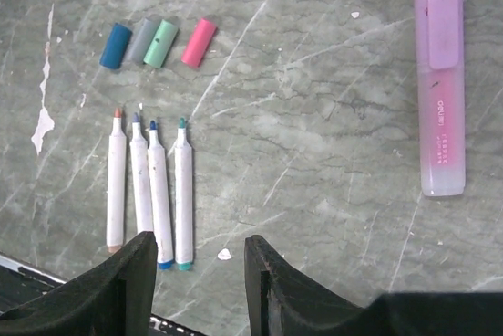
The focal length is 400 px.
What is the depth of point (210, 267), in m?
0.303
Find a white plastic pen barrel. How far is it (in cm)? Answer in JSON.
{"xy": [116, 158], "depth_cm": 29.6}
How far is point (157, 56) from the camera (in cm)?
26.7
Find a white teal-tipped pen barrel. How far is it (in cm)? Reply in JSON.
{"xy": [183, 150], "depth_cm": 27.9}
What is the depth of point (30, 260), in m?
0.353
